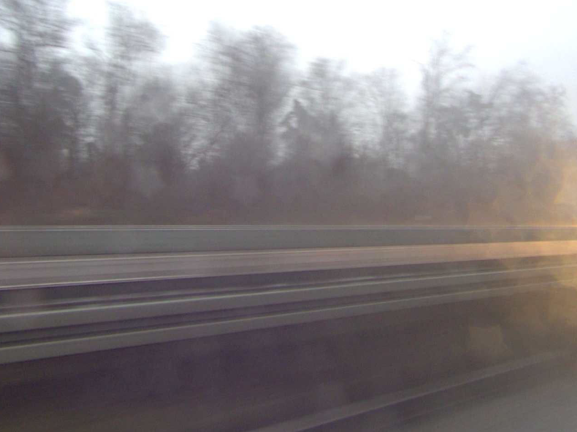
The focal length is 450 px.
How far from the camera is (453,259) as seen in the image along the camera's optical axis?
639cm

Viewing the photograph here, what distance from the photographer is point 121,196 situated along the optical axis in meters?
28.6

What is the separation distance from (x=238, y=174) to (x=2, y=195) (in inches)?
938

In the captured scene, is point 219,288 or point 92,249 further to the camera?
point 219,288

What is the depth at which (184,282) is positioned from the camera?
4.23m

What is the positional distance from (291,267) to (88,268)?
2378 mm

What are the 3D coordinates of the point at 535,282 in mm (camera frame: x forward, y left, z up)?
(6412, -3267, -851)

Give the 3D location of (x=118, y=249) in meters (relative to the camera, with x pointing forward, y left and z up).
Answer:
(3.28, 1.29, -0.24)

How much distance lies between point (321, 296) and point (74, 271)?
2.17 metres

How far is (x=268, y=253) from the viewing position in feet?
13.5

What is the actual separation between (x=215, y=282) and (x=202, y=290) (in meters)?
0.26

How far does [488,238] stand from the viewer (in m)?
6.17

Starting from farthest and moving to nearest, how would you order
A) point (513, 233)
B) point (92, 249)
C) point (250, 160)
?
1. point (250, 160)
2. point (513, 233)
3. point (92, 249)

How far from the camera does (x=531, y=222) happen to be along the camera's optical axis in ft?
23.4

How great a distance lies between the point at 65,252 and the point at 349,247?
9.28ft

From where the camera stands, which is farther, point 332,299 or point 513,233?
point 513,233

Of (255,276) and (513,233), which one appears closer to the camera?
(255,276)

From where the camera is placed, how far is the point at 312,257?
4738 millimetres

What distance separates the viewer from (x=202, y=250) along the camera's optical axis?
12.5ft

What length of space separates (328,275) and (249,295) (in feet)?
4.19

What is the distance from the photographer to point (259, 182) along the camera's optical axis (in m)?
33.4

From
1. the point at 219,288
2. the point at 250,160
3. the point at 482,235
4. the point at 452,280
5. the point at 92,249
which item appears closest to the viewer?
the point at 92,249

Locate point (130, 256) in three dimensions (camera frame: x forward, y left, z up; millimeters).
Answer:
(3549, 1286, -316)
